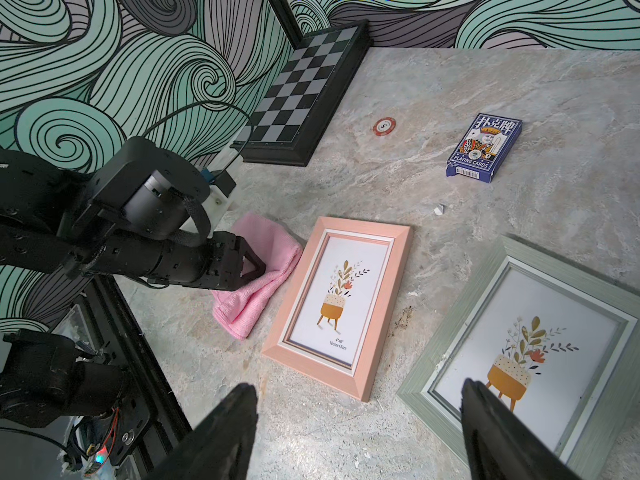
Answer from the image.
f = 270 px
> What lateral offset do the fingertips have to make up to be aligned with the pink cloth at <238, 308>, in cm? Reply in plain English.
The horizontal offset in the image from the tool tip to the pink cloth at <238, 308> is 16cm to the left.
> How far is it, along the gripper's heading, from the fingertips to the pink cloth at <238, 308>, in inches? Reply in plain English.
The forward offset of the pink cloth at <238, 308> from the gripper's fingertips along the gripper's pointing direction is 10in.
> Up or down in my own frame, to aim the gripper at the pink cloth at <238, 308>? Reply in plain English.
In the end effector's frame, the vertical direction toward the pink cloth at <238, 308> is down.
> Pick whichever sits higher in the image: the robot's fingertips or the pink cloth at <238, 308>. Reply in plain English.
In the image, the pink cloth at <238, 308> appears higher than the robot's fingertips.
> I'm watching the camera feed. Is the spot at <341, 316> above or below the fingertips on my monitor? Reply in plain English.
In the image, the spot at <341, 316> is above the fingertips.
